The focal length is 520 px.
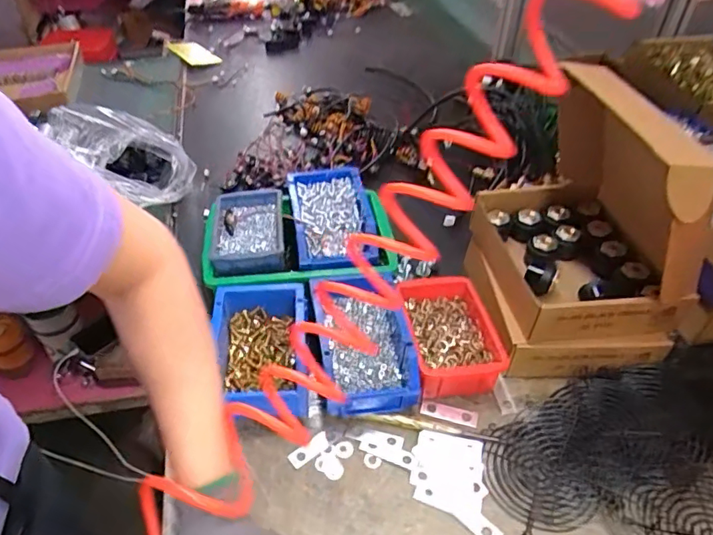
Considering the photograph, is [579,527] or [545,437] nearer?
[579,527]

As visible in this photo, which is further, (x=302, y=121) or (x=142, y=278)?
(x=302, y=121)

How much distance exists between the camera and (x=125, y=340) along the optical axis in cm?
39.6

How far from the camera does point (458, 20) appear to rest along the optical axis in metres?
1.718

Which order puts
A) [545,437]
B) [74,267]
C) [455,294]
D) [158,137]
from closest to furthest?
[74,267], [545,437], [455,294], [158,137]

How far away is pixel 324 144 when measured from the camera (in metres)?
0.945

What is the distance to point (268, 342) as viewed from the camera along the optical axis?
2.031 feet

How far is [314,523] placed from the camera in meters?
0.489

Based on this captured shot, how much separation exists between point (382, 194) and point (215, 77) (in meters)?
0.945

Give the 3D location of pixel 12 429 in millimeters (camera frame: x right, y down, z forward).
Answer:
(-307, 144, 439)

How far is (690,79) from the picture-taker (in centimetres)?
106.6

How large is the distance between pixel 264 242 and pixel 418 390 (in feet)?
0.936

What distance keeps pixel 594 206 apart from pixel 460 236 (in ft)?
0.609

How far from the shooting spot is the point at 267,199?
0.740 m

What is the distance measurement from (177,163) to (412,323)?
0.522 metres

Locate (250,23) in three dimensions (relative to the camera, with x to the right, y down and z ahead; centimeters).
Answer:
(-31.6, -72.2, 153.5)

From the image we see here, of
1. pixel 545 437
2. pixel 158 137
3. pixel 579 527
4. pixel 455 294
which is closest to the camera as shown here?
pixel 579 527

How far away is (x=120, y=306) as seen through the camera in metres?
0.387

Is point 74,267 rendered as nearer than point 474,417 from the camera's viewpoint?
Yes

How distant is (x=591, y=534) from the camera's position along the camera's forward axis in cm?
49.5

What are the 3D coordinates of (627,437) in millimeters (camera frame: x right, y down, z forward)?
(274, 173, 549)

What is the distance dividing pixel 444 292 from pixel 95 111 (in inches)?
23.40

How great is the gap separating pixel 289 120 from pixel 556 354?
73.4cm
